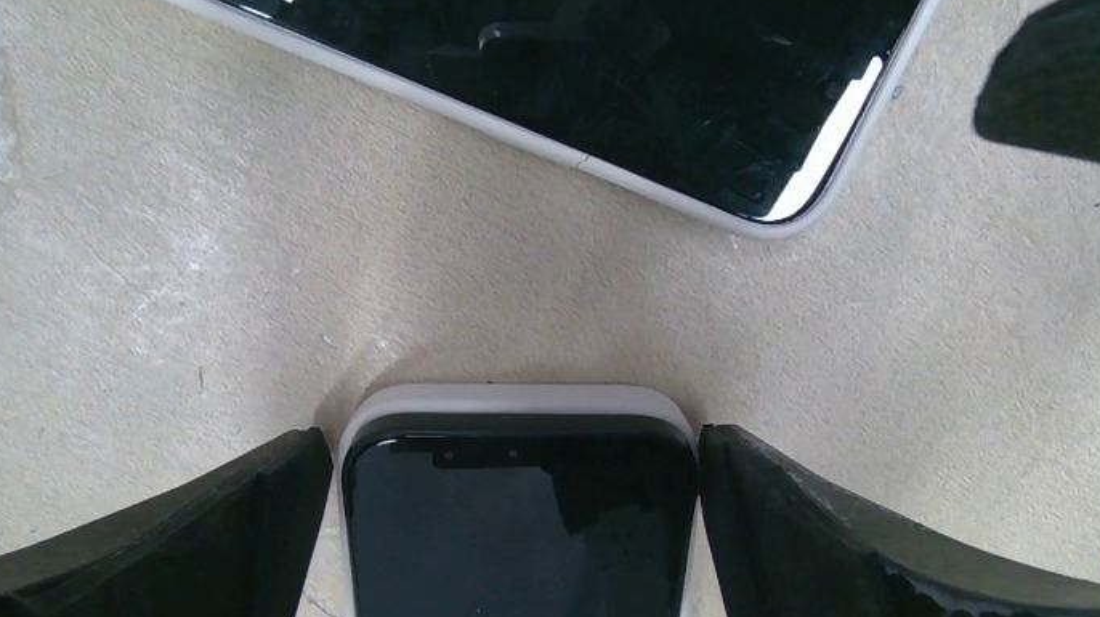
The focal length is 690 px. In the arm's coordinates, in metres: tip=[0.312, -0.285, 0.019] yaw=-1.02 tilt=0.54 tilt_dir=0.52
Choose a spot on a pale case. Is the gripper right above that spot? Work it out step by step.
Pale case: at (518, 403)
Going straight down, the gripper lands at: (514, 441)
Gap right in the image ≈ 0.001 m
Gap up in the image ≈ 0.011 m
Image right, in the arm's axes = (cos(yaw), sin(yaw)) = (cos(-1.02), sin(-1.02)) = (0.523, -0.852)
Image up, in the arm's axes = (-sin(yaw), cos(yaw)) = (0.852, 0.523)
Move = gap right * image right + gap up * image up = 0.001 * (0.523, -0.852) + 0.011 * (0.852, 0.523) = (0.010, 0.005) m
Goal = tip + move = (0.312, -0.285) + (0.010, 0.005) = (0.322, -0.280) m
Length of the move = sqrt(0.010^2 + 0.005^2) = 0.011 m
Lined up (within 0.02 m)? 0.011 < 0.02, so yes
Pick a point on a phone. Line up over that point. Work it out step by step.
Phone: at (518, 576)
Going straight down, the gripper lands at: (514, 441)
Gap right in the image ≈ 0.000 m
Gap up in the image ≈ -0.026 m
Image right, in the arm's axes = (cos(yaw), sin(yaw)) = (cos(-1.02), sin(-1.02)) = (0.523, -0.852)
Image up, in the arm's axes = (-sin(yaw), cos(yaw)) = (0.852, 0.523)
Move = gap right * image right + gap up * image up = 0.000 * (0.523, -0.852) + (-0.026) * (0.852, 0.523) = (-0.022, -0.014) m
Goal = tip + move = (0.312, -0.285) + (-0.022, -0.014) = (0.290, -0.299) m
Length of the move = sqrt((-0.022)^2 + (-0.014)^2) = 0.026 m
Lined up before the move (within 0.02 m)? 0.026 >= 0.02, so no
